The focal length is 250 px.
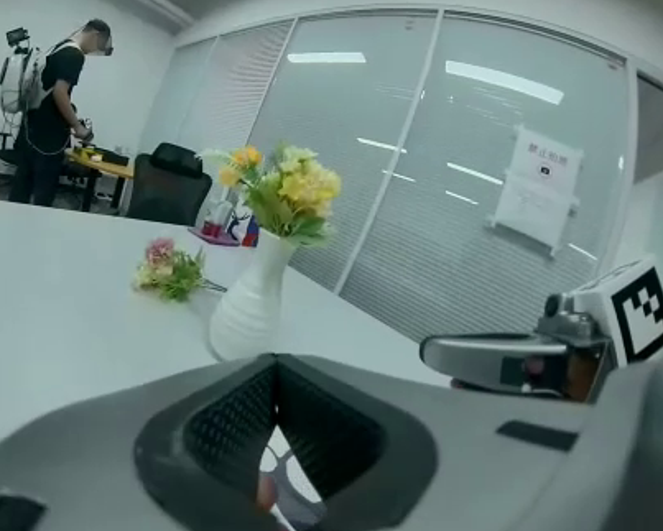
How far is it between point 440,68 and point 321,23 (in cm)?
100.4

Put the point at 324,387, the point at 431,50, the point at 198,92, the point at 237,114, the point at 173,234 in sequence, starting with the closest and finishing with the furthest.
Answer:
the point at 324,387 < the point at 173,234 < the point at 431,50 < the point at 237,114 < the point at 198,92

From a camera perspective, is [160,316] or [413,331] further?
[413,331]

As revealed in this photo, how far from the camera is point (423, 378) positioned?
56.2 cm

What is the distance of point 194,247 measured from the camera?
0.69 meters

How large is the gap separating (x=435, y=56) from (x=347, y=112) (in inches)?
23.40

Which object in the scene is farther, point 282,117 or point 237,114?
point 237,114

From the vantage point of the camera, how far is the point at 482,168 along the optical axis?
3.464 feet

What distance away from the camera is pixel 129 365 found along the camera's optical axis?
9.37 inches

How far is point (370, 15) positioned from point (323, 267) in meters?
1.70

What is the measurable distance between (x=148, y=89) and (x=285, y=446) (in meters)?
4.10

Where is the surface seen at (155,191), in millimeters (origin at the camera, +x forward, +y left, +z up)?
(1221, 1069, 439)

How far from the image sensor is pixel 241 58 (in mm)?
1668

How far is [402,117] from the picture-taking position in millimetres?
1183

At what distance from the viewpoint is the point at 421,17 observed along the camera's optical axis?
3.494 ft

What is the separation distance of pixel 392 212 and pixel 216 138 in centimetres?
162.6

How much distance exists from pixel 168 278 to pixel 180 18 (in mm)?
3989

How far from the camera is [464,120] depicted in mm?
1063

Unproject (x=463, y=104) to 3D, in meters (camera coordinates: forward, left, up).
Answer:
(1.057, -0.697, 0.767)

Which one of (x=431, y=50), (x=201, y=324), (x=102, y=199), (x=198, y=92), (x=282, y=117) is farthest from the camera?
(x=102, y=199)

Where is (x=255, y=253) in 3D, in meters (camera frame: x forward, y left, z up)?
(0.327, 0.103, 0.014)

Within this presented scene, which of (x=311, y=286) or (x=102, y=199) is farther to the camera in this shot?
(x=102, y=199)

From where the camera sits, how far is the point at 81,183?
2.05m
